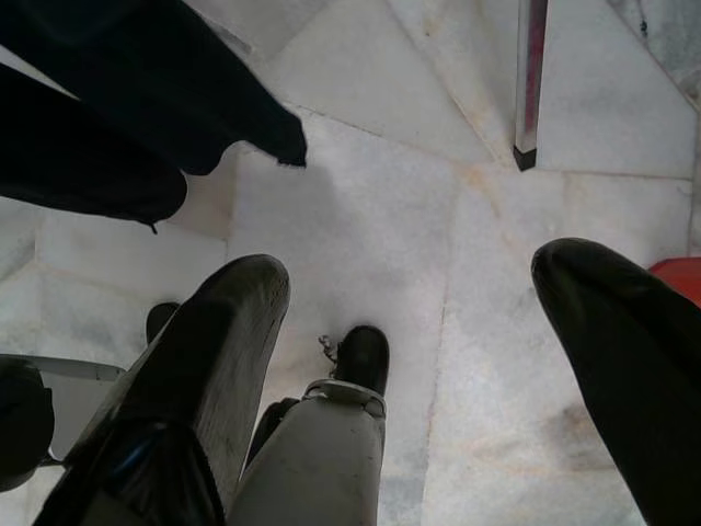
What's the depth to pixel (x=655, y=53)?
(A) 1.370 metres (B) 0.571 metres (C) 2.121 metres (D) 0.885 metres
(B)
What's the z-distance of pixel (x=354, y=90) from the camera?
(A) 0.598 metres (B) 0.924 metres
(A)
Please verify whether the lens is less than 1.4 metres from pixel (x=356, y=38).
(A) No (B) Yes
(B)
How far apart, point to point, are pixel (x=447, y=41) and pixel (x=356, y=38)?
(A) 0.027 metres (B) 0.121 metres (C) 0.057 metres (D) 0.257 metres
(B)
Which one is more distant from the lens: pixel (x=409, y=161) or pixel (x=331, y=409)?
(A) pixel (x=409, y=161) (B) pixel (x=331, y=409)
(A)
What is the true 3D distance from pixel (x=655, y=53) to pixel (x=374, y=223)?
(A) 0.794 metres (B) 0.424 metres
(B)
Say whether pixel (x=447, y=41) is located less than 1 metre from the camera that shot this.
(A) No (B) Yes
(B)
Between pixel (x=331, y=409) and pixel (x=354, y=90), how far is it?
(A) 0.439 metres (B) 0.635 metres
(A)
